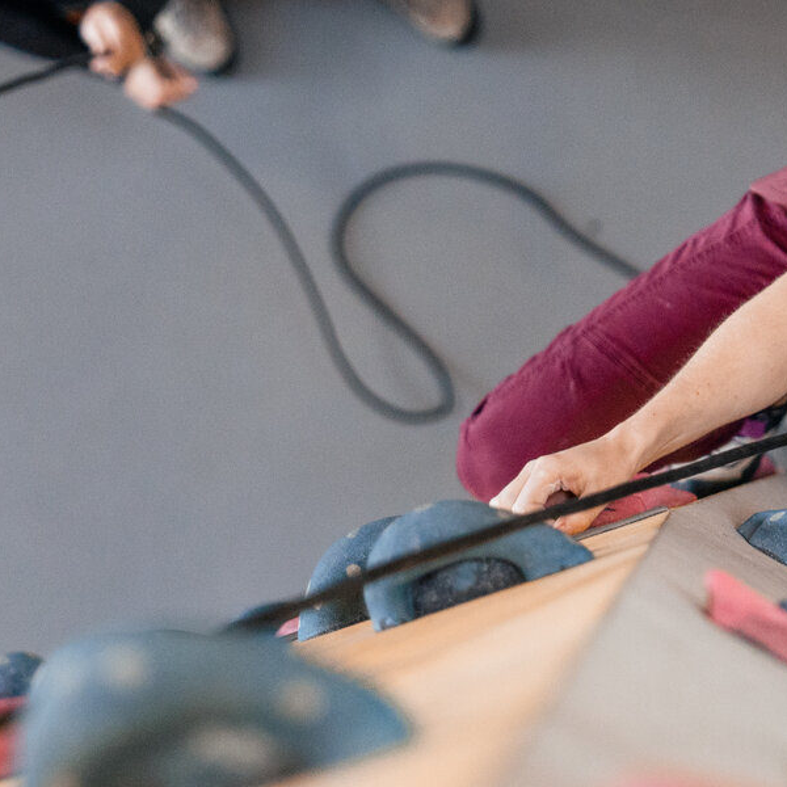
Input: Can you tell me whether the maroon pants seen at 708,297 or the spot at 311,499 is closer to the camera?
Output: maroon pants seen at 708,297
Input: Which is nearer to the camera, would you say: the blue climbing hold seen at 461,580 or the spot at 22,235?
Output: blue climbing hold seen at 461,580
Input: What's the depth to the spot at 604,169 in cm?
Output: 227
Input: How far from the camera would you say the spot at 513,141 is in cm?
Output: 228
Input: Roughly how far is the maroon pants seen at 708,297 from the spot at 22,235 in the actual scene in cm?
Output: 106
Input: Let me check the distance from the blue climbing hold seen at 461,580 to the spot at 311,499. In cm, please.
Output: 126
